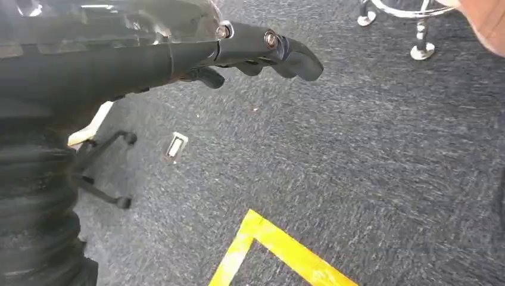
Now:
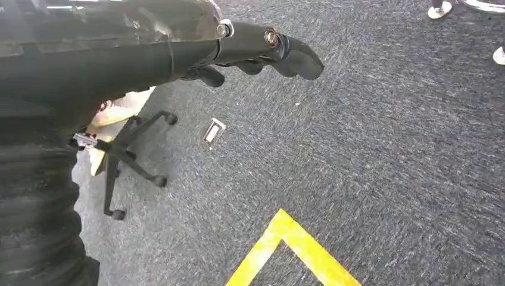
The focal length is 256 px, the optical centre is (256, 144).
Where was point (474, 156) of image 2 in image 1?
[408, 136]
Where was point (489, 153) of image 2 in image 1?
[418, 132]
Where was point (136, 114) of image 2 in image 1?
[91, 137]
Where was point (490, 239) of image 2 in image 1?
[427, 202]
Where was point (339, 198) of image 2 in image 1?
[303, 190]
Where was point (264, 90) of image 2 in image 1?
[223, 100]
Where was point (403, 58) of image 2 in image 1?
[343, 60]
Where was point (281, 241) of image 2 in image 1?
[254, 239]
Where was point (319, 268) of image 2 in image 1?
[292, 258]
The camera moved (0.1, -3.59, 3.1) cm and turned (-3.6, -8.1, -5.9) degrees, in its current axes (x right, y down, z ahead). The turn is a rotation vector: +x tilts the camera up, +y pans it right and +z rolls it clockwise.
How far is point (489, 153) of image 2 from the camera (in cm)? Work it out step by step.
Same point in image 1: (418, 132)
Lens distortion: small
Corrected for the turn = (418, 132) rotated by (3.6, 8.1, 5.9) degrees = (476, 134)
Disparity in y = 134 - 153 = -19 px
Pixels from centre = 134 - 144 = -10 px
Depth = (focal length * move down - pixels from centre * move ahead) / disparity = (256 * (-3.59) - (-10) * 3.1) / (-19) = (-919.04 - (-31)) / (-19) = -888.04 / (-19) = 46.7 cm
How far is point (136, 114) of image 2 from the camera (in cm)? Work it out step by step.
Same point in image 1: (91, 137)
Lens distortion: small
Corrected for the turn = (91, 137) rotated by (3.6, 8.1, 5.9) degrees = (140, 108)
Disparity in y = 108 - 114 = -6 px, too small to triangulate
Estimated depth ~ 153.2 cm
